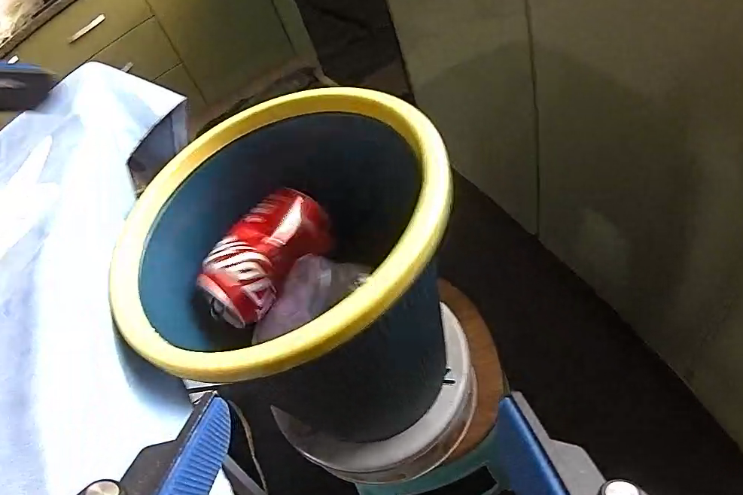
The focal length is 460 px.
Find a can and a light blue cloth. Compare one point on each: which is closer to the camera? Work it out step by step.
Can: pixel (265, 256), depth ~ 34.3 cm
Light blue cloth: pixel (13, 320), depth ~ 22.5 cm
Comparison: 22.5 < 34.3
Closer: light blue cloth
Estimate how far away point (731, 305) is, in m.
0.458
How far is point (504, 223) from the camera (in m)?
1.010
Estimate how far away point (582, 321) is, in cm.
83.1
